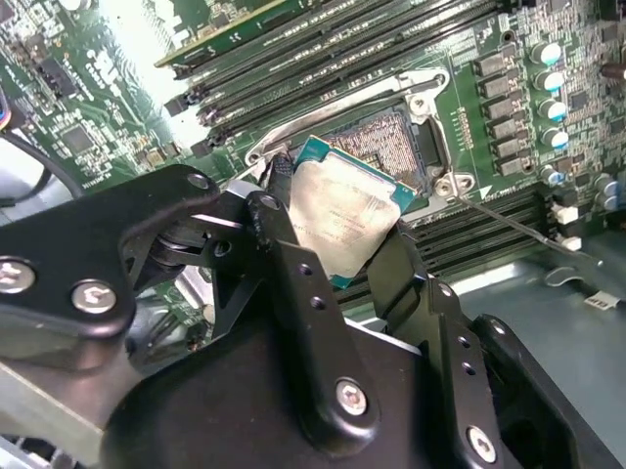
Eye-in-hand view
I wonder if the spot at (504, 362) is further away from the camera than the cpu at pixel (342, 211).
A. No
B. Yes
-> A
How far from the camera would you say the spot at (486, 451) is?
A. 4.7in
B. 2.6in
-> B
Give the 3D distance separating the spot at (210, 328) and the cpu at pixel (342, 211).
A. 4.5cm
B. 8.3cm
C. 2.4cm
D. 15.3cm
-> D
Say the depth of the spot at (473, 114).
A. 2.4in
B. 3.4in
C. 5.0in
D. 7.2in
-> D
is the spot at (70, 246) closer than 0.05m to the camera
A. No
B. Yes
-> A
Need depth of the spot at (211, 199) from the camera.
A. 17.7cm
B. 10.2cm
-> B
